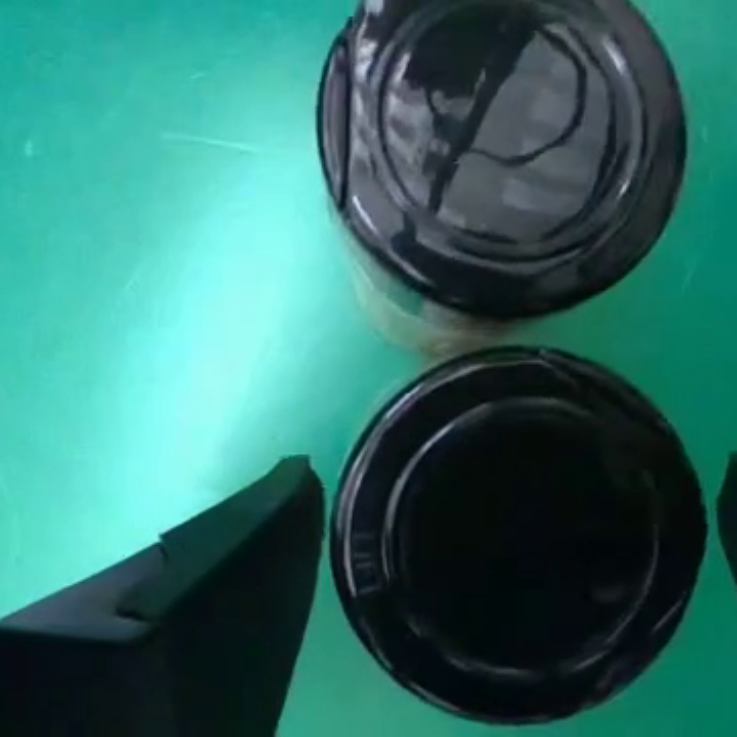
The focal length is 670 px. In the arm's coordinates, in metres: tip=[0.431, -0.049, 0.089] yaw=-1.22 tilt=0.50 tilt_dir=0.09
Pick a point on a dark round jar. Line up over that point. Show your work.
Dark round jar: pixel (518, 527)
Going straight down, the gripper lands at: (519, 490)
Error right in the image ≈ -0.008 m
Error up in the image ≈ -0.002 m
Image right, in the arm's axes = (cos(yaw), sin(yaw)) = (cos(-1.22), sin(-1.22)) = (0.344, -0.939)
Image up, in the arm's axes = (-sin(yaw), cos(yaw)) = (0.939, 0.344)
Move = error right × image right + error up × image up = -0.008 × (0.344, -0.939) + (-0.002) × (0.939, 0.344) = (-0.005, 0.007) m
New position = tip + move = (0.431, -0.049) + (-0.005, 0.007) = (0.426, -0.042) m
Length of the move = √((-0.005)² + 0.007²) = 0.009 m
Lined up before the move (within 0.02 m)? 0.009 < 0.02, so yes
